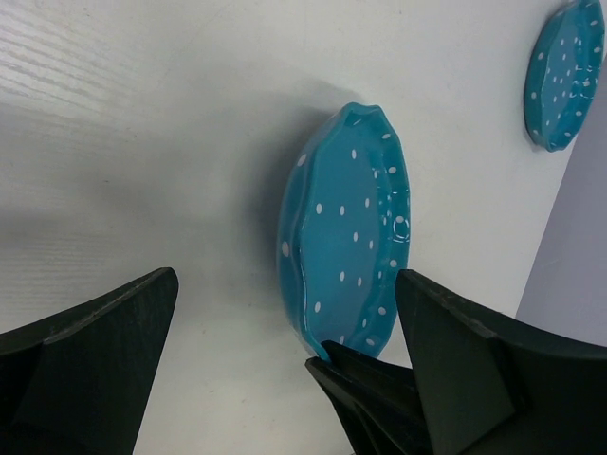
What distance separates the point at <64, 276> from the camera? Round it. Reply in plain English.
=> It's 20 centimeters away.
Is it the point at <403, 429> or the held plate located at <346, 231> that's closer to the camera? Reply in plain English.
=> That would be the point at <403, 429>.
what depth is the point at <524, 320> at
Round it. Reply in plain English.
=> Maybe 71 centimeters.
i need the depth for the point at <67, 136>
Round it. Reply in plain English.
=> It's about 18 centimeters away.
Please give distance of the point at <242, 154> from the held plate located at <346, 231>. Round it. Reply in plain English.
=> roughly 10 centimeters
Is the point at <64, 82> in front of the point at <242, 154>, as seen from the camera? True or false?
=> True
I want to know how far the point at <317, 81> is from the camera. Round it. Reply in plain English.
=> About 27 centimeters from the camera.
